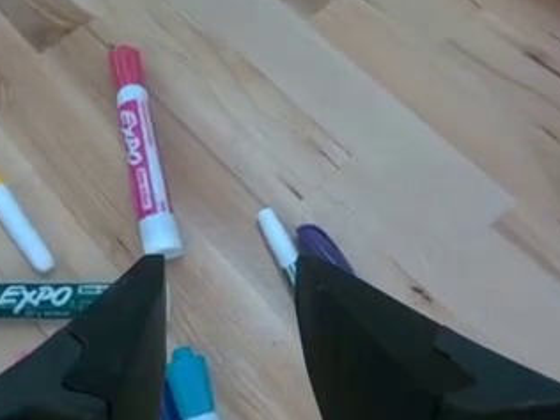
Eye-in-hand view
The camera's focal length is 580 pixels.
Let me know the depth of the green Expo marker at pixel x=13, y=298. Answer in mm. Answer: 242 millimetres.
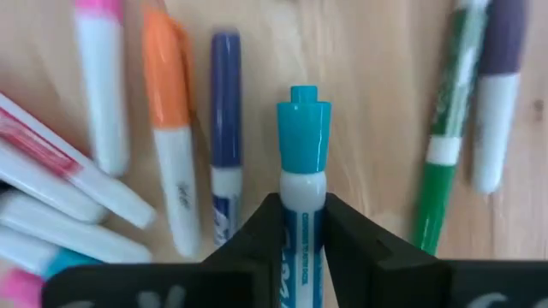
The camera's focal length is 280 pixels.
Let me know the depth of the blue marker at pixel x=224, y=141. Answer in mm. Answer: 96 millimetres.
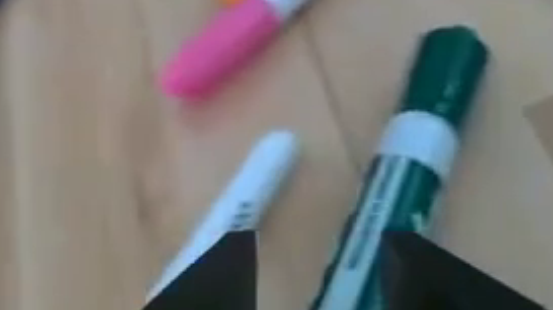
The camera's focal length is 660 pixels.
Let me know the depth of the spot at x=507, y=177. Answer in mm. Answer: 154 millimetres.
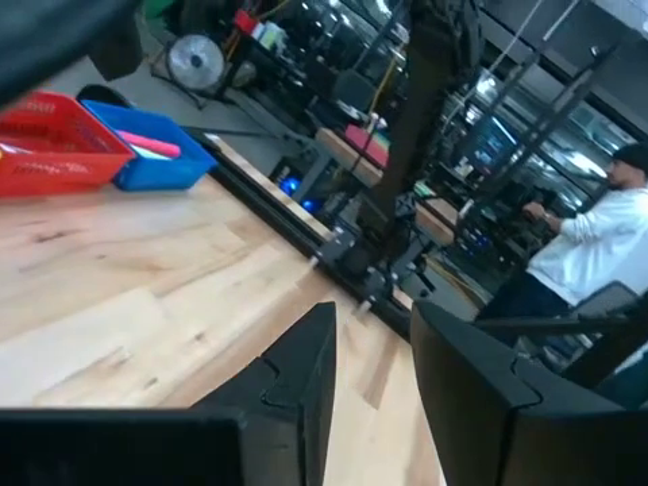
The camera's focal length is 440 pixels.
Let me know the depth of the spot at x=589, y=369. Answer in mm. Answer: 619 millimetres.
